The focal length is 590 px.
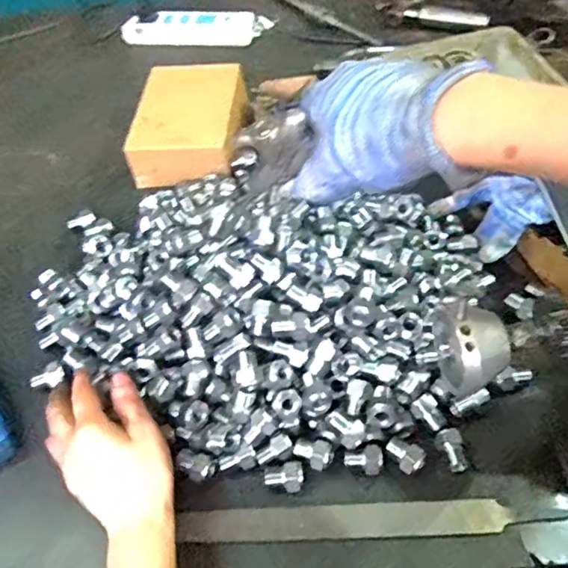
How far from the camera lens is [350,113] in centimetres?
31.4

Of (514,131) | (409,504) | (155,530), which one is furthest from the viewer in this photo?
(409,504)

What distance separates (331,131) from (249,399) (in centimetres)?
23.8

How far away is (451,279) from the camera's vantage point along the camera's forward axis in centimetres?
54.4

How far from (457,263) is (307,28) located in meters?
0.54

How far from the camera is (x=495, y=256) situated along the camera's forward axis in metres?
0.55

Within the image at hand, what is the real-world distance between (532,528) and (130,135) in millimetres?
558

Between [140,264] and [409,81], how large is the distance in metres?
0.32

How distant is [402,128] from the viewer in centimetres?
29.8

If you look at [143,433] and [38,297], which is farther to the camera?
[38,297]

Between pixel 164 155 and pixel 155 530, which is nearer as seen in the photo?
pixel 155 530

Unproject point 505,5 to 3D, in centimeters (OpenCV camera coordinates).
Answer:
(36.4, -45.7, 96.3)

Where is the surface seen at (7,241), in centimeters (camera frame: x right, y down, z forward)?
(-31.7, -4.9, 67.4)

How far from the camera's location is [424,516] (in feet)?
1.44

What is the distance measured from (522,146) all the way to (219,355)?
297mm

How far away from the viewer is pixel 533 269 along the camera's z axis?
57.7cm

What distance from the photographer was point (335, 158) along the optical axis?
1.035 feet

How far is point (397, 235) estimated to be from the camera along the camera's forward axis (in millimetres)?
580

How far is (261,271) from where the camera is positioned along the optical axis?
0.50 m

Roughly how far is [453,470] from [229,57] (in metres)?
0.71

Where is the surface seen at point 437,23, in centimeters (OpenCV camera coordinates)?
(23.1, -39.3, 88.5)

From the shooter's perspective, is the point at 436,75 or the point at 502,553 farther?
the point at 502,553

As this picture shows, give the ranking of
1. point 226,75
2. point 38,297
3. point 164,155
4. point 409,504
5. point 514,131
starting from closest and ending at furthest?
point 514,131 → point 409,504 → point 38,297 → point 164,155 → point 226,75
